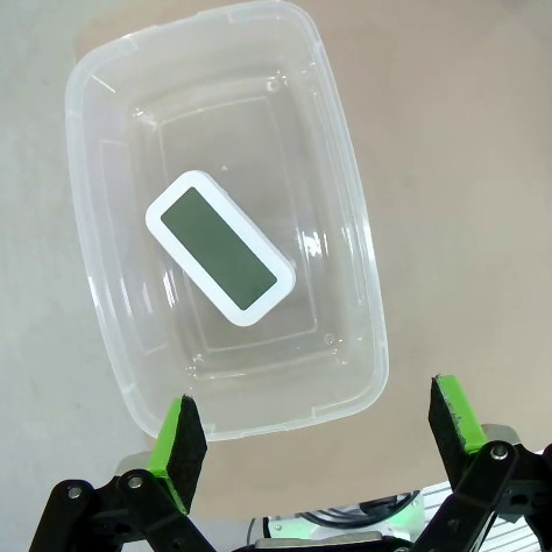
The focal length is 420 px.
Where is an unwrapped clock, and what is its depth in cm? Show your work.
Location: (221, 253)
Edge pixels: (166, 189), (274, 308)
Size in the image = √((274 − 166)² + (308 − 189)²) = 161 px
Real size ≈ 13.8 cm
Distance from the camera = focal length × real size ÷ size in the image = 420 × 13.8 ÷ 161 = 36.0 cm
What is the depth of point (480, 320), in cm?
40.2
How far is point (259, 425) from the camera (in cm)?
30.9
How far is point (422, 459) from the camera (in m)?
0.418
